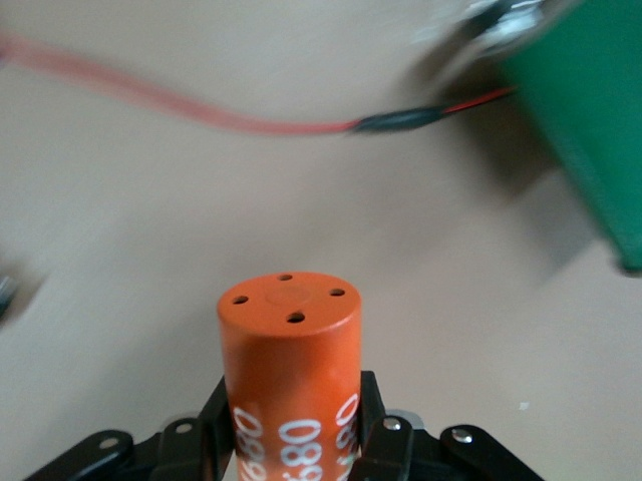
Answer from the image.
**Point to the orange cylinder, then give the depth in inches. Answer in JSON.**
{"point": [290, 372], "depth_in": 4.0}

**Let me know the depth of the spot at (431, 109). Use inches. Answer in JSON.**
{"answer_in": 9.5}

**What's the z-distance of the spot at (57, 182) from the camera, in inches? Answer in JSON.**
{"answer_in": 8.6}

